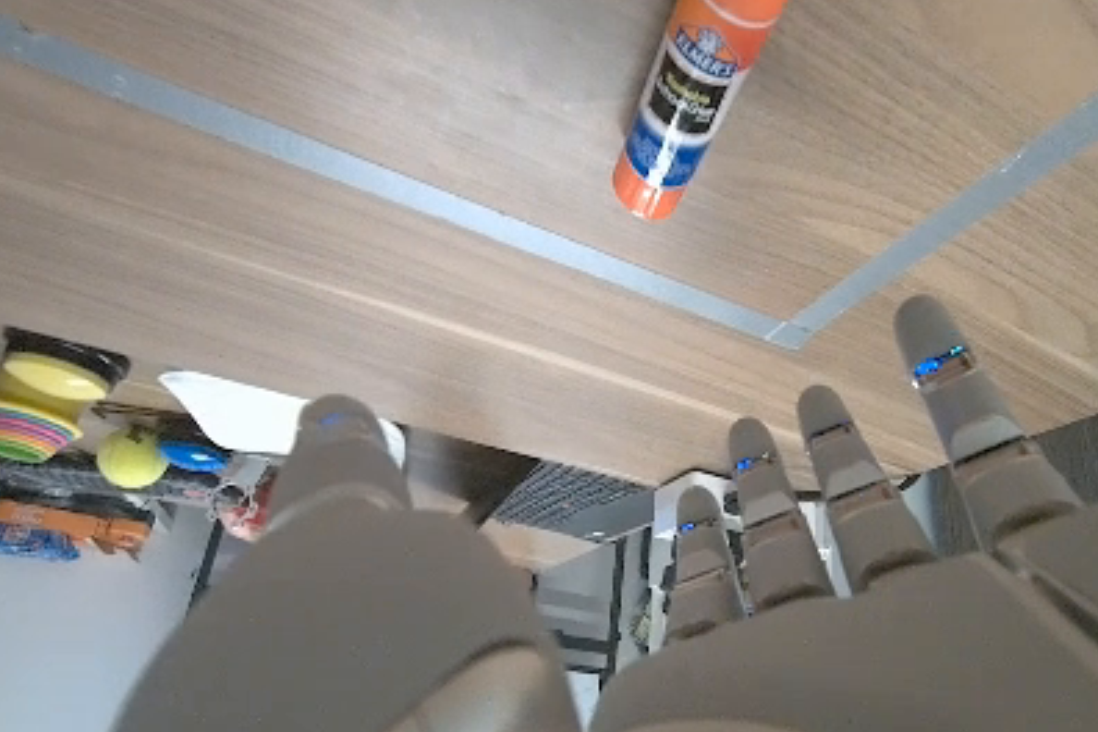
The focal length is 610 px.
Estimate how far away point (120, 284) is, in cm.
34.8
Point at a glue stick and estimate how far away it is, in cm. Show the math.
Position in the image: (716, 59)
Endpoints: (666, 33), (748, 74)
Size in the image = √((748 - 666)² + (74 - 33)²) = 92 px
Physical size ≈ 2.6 cm
Depth = focal length · physical size / size in the image = 610 · 2.6 / 92 = 17.2 cm
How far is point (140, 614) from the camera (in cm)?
161.1
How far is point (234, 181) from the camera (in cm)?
27.1
